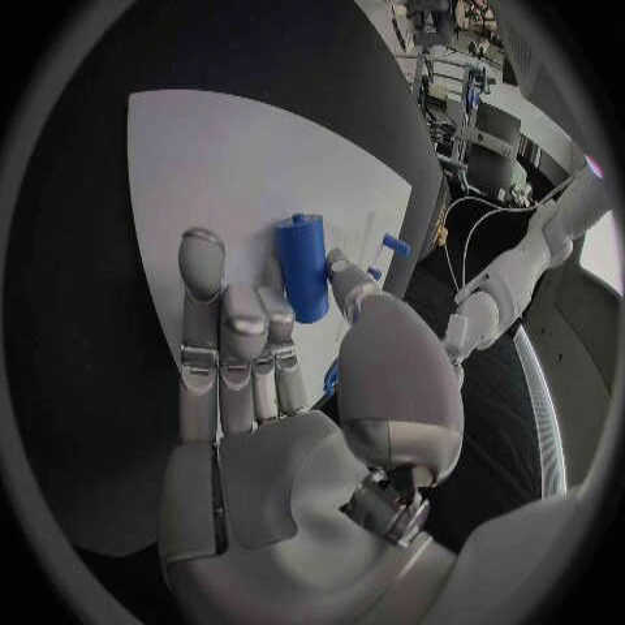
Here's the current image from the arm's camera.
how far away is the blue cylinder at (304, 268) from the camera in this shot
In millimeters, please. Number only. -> 122
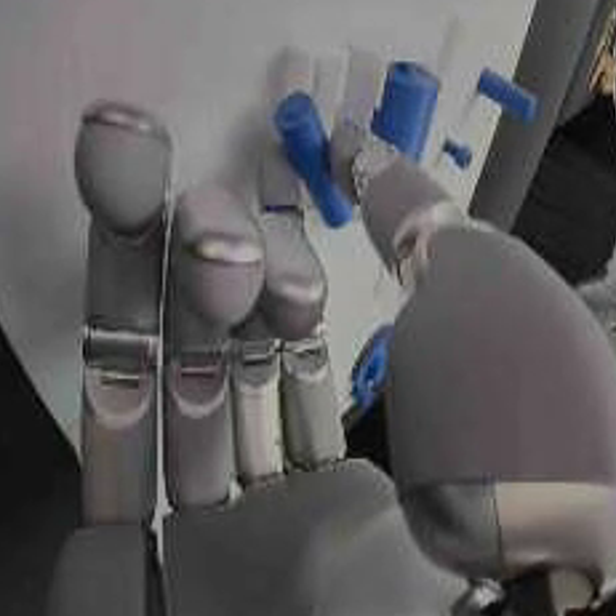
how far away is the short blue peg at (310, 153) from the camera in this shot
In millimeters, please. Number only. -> 125
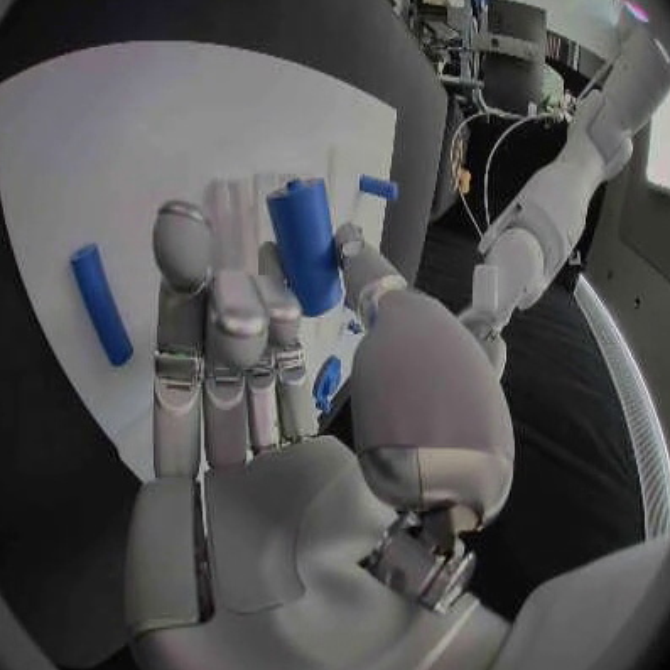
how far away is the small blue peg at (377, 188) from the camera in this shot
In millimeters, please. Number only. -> 215
